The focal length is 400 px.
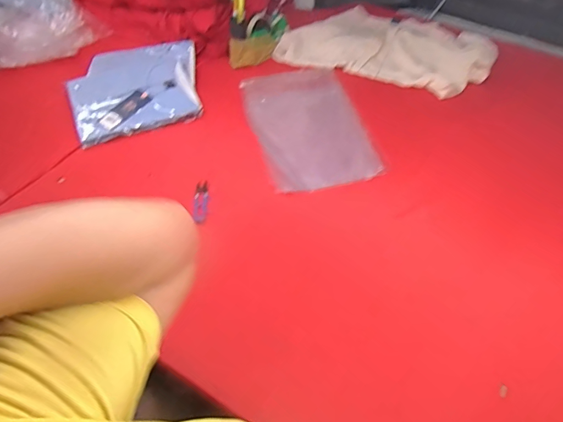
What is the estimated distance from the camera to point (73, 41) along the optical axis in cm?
111.4

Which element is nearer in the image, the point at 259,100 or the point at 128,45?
the point at 259,100

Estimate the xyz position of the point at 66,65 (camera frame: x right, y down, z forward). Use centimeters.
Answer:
(-54.6, -37.2, 107.3)

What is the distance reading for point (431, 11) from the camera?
1.436 meters

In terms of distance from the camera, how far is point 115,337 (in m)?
0.261

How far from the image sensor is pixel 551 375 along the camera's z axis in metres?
0.580

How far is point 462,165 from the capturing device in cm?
78.7

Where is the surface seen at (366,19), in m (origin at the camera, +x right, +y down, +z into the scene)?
(0.256, -0.575, 1.171)

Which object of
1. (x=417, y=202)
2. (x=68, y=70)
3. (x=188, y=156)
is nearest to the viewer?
(x=417, y=202)

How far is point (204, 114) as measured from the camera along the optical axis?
925 millimetres

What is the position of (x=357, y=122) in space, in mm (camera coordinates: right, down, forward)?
(171, -199, 880)

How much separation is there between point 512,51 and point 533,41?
0.367 m

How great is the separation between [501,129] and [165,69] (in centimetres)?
81.8

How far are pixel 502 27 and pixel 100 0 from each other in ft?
4.425

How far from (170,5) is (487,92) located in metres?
0.838

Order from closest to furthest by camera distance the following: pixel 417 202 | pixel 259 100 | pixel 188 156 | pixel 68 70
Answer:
pixel 417 202, pixel 188 156, pixel 259 100, pixel 68 70

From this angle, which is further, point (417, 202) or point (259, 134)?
point (259, 134)

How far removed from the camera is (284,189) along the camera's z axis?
77.0 centimetres

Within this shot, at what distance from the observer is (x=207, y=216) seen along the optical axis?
2.443 ft

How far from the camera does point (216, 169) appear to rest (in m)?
0.809

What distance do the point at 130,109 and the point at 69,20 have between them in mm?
485

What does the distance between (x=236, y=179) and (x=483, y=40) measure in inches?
32.29
